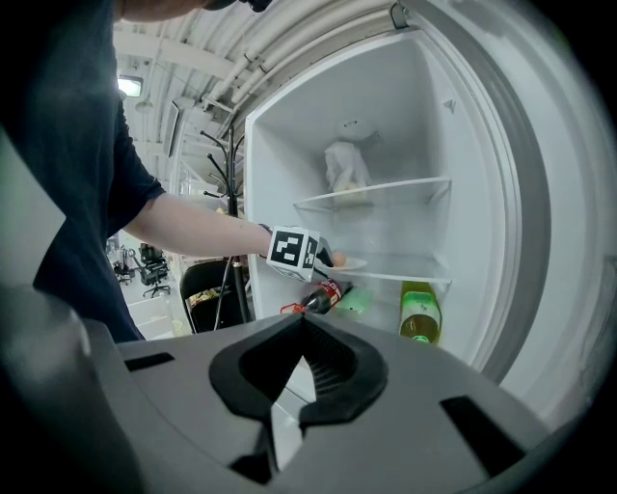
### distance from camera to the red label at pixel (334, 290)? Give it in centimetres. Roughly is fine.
48 centimetres

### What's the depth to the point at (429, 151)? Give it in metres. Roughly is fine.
0.32 metres

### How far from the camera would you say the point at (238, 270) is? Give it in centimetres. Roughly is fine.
79 centimetres

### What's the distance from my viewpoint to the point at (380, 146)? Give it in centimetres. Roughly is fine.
44 centimetres

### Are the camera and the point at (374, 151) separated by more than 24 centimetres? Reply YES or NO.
YES

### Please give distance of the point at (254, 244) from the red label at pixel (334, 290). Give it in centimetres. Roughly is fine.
32 centimetres

